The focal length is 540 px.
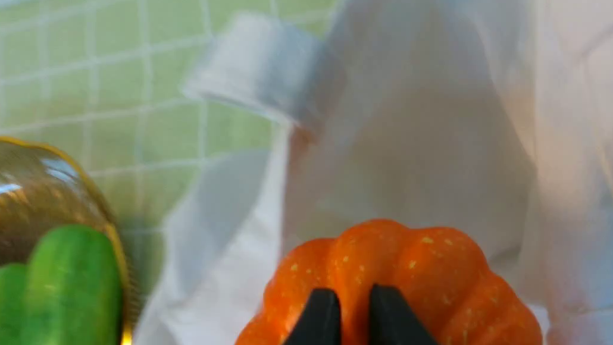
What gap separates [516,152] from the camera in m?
0.245

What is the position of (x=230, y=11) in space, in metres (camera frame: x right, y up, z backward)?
(-0.044, 0.094, -0.320)

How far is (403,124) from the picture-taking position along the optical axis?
0.252 m

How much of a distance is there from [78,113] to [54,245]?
3.88 inches

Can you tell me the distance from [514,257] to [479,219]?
23 millimetres

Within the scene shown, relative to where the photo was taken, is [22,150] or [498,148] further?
[22,150]

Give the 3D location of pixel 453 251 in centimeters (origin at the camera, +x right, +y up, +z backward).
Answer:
(3.3, -1.8, -11.9)

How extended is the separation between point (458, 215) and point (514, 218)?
0.024 m

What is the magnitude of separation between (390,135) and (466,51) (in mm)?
54

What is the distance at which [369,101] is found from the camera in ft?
0.837

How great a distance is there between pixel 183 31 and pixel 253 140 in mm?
88

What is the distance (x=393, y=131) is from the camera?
25.2 centimetres

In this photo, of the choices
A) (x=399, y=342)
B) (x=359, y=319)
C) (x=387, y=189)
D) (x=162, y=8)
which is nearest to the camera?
(x=399, y=342)

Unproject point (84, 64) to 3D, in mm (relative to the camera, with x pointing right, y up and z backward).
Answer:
(-146, 71, -364)

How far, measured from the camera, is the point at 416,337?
0.082 metres

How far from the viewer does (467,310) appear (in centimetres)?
11.2

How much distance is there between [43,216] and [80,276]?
7.8 cm

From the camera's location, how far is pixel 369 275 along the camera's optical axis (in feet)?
0.374

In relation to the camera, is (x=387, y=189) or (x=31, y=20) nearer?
(x=387, y=189)

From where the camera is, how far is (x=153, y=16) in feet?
1.132

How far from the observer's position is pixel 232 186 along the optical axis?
0.901 feet

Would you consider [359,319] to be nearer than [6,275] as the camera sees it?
Yes

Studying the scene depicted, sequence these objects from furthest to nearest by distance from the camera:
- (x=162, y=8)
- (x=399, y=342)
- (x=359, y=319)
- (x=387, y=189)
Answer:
(x=162, y=8)
(x=387, y=189)
(x=359, y=319)
(x=399, y=342)
